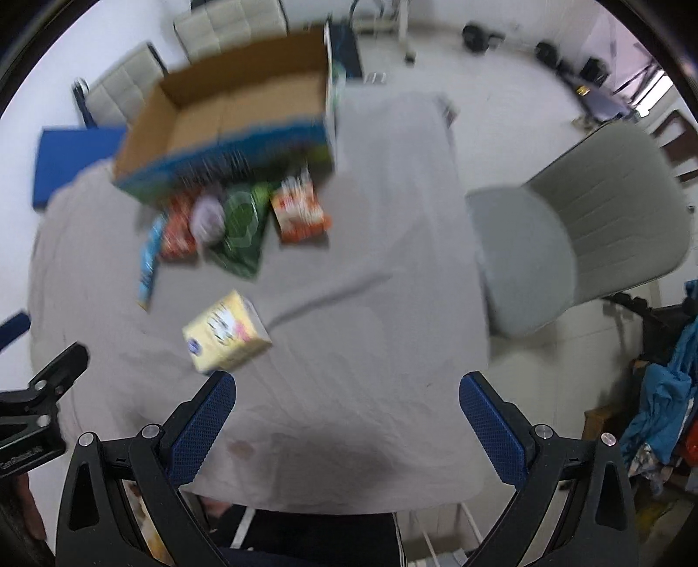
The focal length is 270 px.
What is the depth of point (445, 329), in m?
0.26
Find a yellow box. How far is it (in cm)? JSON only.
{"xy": [226, 333], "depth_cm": 25.2}
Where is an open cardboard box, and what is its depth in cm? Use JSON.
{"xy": [235, 117], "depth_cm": 32.0}
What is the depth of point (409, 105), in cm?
31.1
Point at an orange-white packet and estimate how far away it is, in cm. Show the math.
Location: (299, 210)
Endpoints: (276, 219), (318, 201)
Size in pixels = sqrt((318 - 276)^2 + (219 - 201)^2) = 46 px
Real size: about 5.0 cm
Distance from the camera = focal length * real size / size in pixels = 270 * 5.0 / 46 = 29.3 cm
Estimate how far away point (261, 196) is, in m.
0.30
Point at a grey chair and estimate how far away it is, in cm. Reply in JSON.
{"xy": [576, 227], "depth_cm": 52.1}
